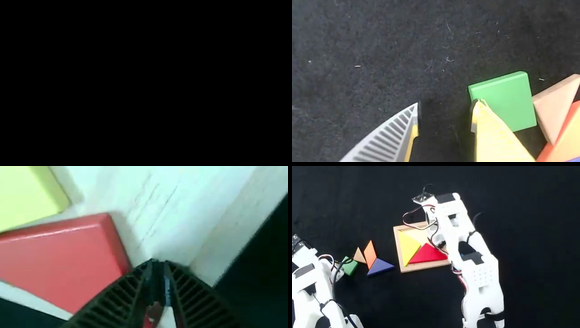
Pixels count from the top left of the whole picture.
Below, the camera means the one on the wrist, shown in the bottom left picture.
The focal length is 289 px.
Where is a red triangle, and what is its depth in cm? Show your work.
Position in the image: (57, 266)
Edges: (3, 279), (125, 255)
Size in the image = sqrt((125 - 3)^2 + (279 - 255)^2) = 124 px
True size: about 5.9 cm
Depth = focal length * true size / size in the image = 289 * 5.9 / 124 = 13.8 cm
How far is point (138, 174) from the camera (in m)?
0.110
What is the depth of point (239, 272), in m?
0.128
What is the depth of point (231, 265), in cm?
12.7
